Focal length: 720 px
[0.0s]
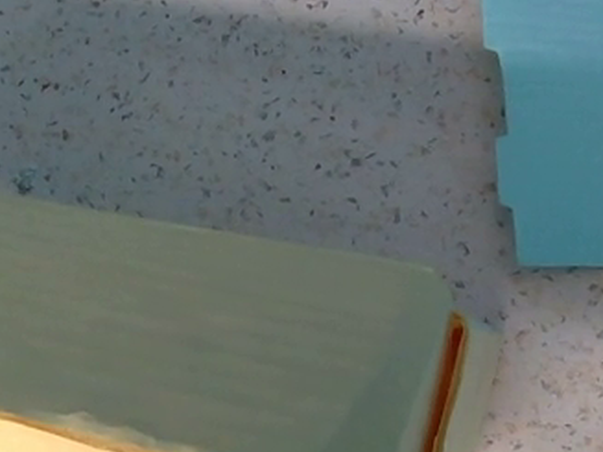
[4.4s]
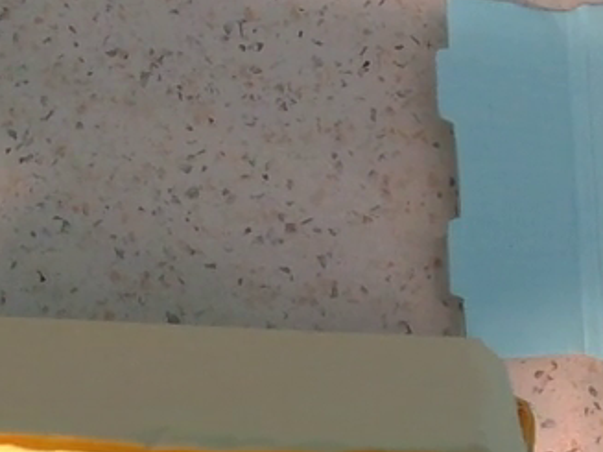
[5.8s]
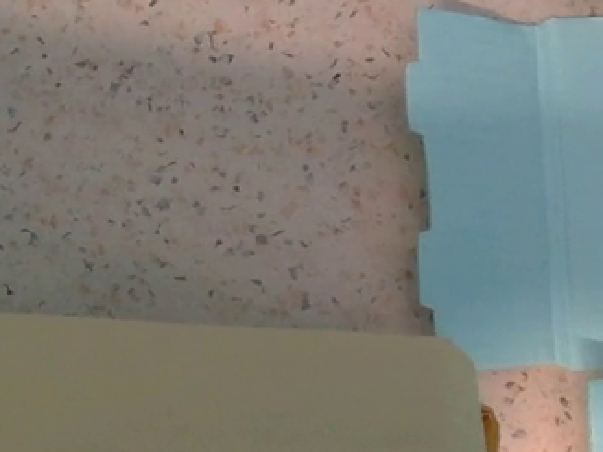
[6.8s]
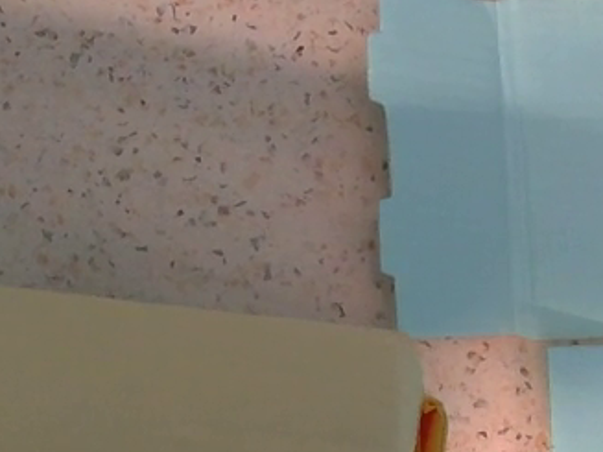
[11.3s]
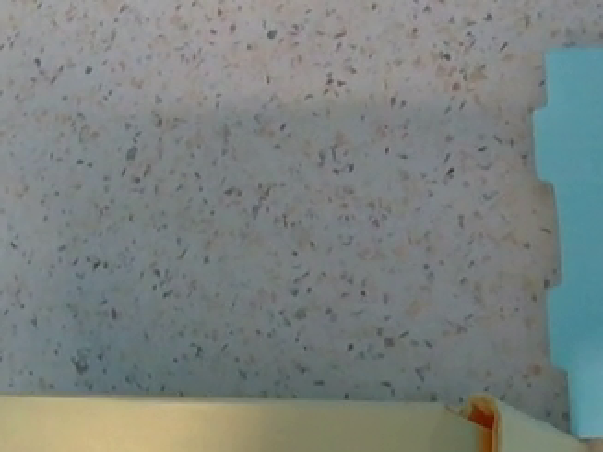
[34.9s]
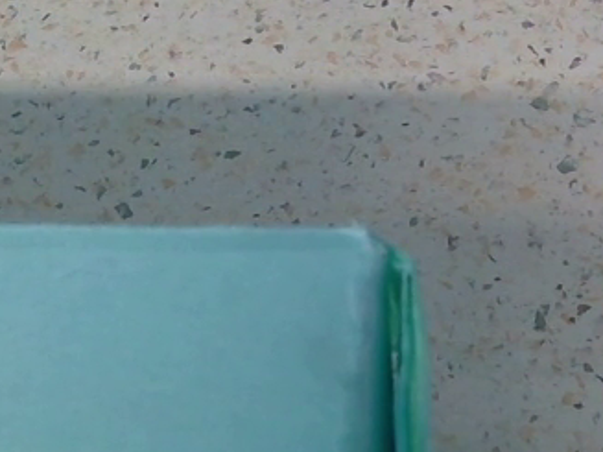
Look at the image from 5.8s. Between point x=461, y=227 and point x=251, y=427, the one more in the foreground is point x=251, y=427.
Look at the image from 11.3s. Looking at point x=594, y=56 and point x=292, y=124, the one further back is point x=292, y=124.
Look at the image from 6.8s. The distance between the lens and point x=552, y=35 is 8.0 inches.
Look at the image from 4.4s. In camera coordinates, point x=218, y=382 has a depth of 3.3 inches.
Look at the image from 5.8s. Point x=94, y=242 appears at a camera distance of 8.1 inches.
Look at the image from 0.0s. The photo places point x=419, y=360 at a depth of 3.6 inches.
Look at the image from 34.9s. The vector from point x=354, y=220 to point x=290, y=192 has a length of 0.7 inches.
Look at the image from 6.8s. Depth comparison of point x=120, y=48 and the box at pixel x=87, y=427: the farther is point x=120, y=48.
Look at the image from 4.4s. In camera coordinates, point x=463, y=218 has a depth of 7.0 inches.
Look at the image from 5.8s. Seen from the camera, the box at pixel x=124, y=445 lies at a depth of 3.4 inches.
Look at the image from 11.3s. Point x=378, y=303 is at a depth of 8.0 inches.
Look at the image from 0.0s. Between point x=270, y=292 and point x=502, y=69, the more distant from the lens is point x=502, y=69.
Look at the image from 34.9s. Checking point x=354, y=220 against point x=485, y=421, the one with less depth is point x=485, y=421.
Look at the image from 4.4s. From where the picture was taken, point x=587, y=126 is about 7.6 inches away.
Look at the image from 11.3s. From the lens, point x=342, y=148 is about 8.6 inches away.
